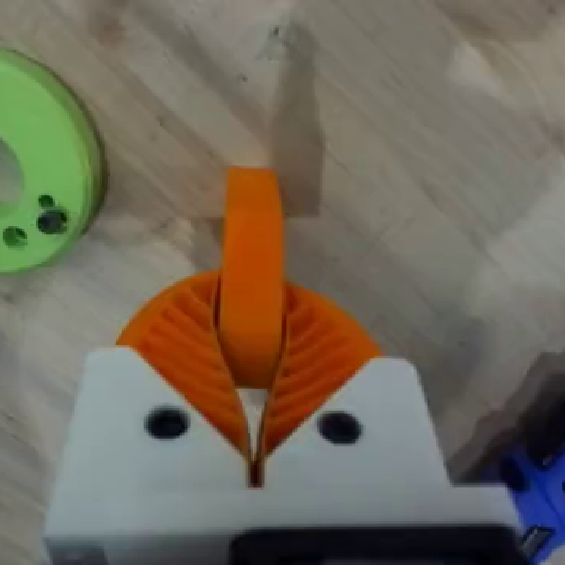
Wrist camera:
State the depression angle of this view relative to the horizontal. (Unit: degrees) 61
